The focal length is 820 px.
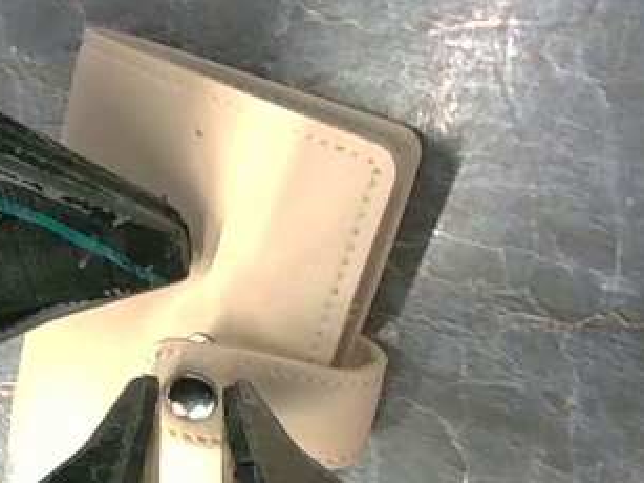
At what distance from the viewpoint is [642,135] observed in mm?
140

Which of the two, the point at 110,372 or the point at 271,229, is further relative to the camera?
the point at 110,372

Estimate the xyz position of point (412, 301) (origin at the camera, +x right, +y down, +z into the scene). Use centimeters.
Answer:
(1.7, 1.2, 16.1)

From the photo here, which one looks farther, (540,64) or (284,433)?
(540,64)

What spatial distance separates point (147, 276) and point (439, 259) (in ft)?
0.179

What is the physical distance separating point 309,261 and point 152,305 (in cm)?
3.7

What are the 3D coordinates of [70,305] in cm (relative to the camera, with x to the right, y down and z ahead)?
(-4.7, 1.2, 14.9)

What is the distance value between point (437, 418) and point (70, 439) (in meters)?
0.084

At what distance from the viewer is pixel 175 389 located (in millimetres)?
156

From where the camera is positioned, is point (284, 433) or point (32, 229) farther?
point (32, 229)

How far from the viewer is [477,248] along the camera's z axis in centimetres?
15.4

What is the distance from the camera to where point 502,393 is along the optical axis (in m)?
0.156

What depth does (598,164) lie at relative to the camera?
0.144 m

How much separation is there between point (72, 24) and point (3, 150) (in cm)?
6.6

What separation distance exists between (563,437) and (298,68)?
8.5 centimetres

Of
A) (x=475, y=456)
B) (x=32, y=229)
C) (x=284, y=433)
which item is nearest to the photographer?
(x=284, y=433)

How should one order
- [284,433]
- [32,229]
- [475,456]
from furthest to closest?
[475,456]
[32,229]
[284,433]

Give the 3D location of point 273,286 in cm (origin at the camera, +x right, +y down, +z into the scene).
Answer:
(-0.9, 0.8, 15.3)

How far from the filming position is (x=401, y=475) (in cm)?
16.7

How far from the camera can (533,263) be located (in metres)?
0.150

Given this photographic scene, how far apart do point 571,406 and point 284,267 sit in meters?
0.056

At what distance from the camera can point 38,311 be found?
147 mm

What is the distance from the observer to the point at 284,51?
0.165 meters
